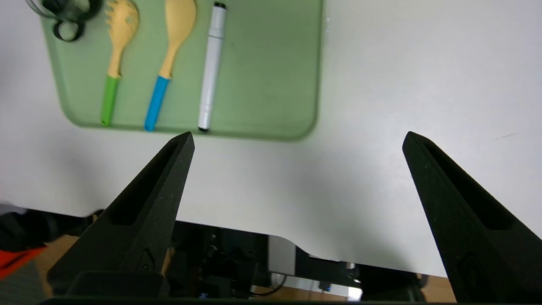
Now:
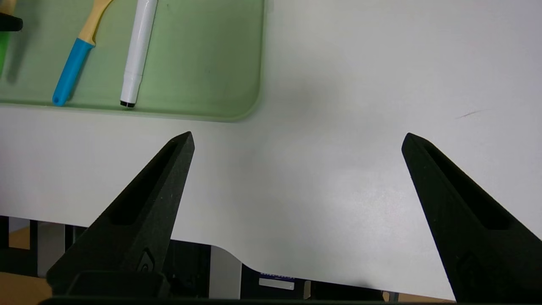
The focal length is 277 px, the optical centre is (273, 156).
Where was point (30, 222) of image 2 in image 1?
hidden
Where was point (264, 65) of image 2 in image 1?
[317, 95]
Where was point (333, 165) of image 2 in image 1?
[378, 178]
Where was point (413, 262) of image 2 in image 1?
hidden
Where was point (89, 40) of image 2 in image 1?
[167, 75]
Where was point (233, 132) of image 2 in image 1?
[292, 151]
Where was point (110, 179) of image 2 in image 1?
[194, 186]
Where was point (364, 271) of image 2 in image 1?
[402, 259]
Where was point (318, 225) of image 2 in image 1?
[364, 224]
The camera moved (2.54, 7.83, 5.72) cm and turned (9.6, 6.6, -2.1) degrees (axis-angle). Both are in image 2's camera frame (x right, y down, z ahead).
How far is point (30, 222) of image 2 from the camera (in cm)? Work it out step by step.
In image 1: hidden, so can't triangulate
Depth ≈ 47.6 cm
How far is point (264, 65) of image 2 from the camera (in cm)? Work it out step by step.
In image 1: (317, 95)
Lens distortion: small
Corrected for the turn = (317, 95) rotated by (-9.6, -6.6, 2.1) degrees = (285, 144)
Shift in y = 144 - 65 = 79 px
Pixels from centre = 144 - 156 = -12 px
Depth = (focal length · move down - pixels from centre · move ahead) / shift = (277 · 7.83 - (-12) · 5.72) / 79 = (2168.91 - (-68.64)) / 79 = 2237.55 / 79 = 28.3 cm
